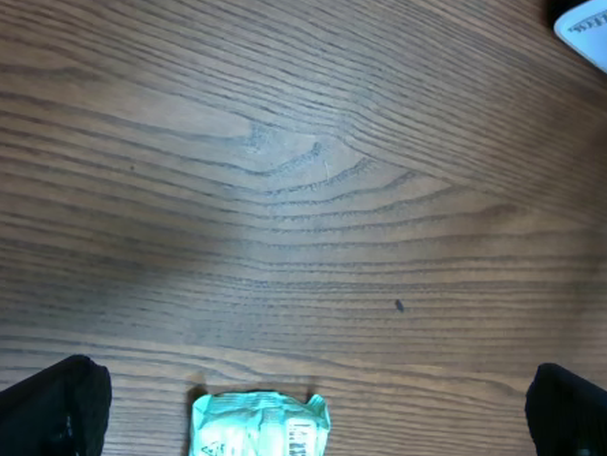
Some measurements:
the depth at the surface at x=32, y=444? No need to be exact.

8 cm

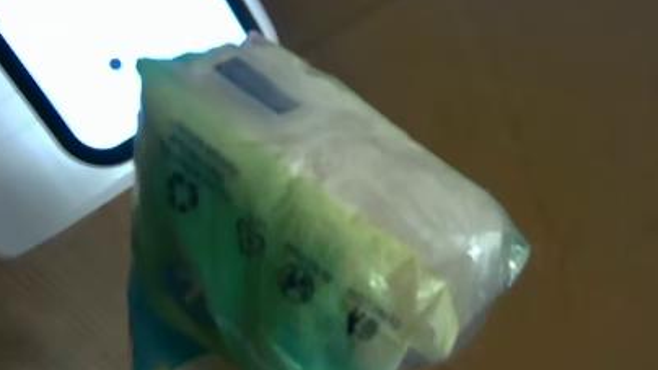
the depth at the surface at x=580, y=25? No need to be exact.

20 cm

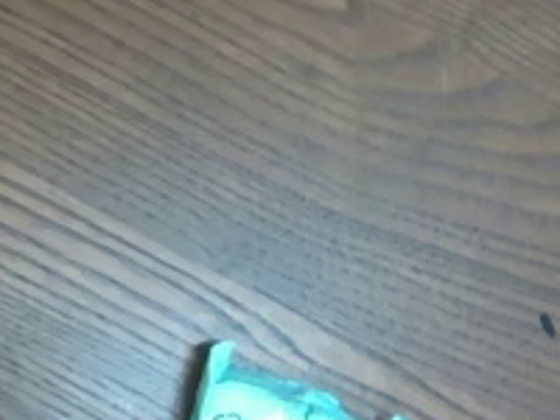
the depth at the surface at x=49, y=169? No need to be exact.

32 cm

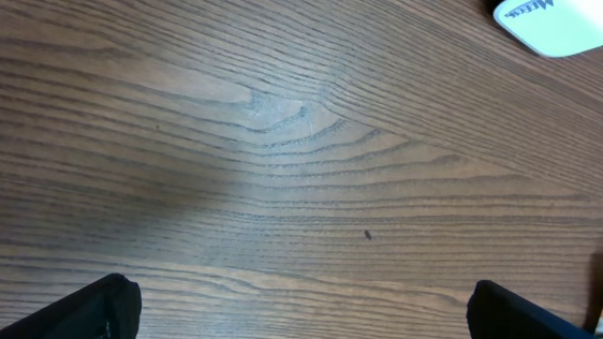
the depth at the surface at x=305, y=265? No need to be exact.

26 cm

